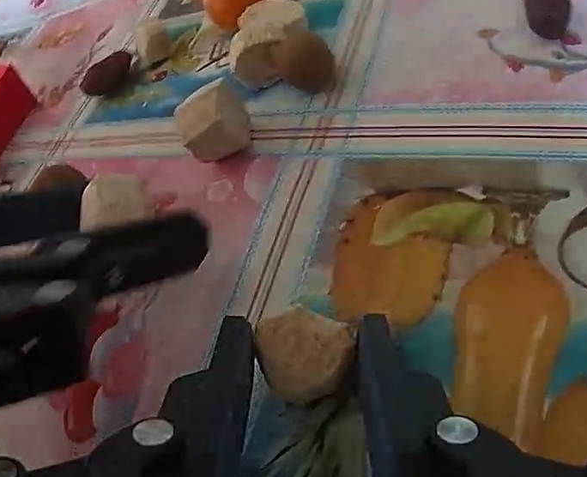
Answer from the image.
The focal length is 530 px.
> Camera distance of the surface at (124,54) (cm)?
Looks like 24.9 centimeters.
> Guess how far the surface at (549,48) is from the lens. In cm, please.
Looks like 16.2 centimeters.
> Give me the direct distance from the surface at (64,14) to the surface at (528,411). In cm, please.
My estimate is 40.1 centimeters.
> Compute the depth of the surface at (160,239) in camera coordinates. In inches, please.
The surface at (160,239) sits about 5.4 inches away.
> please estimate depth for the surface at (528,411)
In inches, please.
Estimated at 4.2 inches.
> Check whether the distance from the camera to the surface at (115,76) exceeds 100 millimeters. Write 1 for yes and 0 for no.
1
